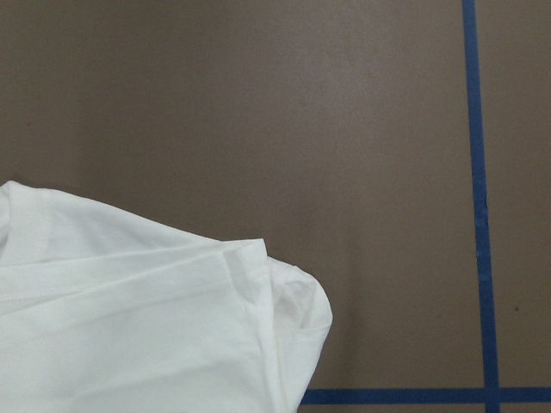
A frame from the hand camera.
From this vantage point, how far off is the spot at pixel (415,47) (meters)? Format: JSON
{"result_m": 0.300}
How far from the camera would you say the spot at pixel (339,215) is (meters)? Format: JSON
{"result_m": 0.280}
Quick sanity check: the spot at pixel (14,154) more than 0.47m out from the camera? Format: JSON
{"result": false}
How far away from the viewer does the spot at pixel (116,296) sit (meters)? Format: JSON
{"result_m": 0.268}
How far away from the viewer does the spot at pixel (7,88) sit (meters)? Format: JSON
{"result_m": 0.288}
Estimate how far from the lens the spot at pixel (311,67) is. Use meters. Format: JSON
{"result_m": 0.296}
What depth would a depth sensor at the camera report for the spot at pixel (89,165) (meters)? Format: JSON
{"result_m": 0.281}
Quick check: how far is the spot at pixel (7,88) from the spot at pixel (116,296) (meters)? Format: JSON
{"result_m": 0.172}
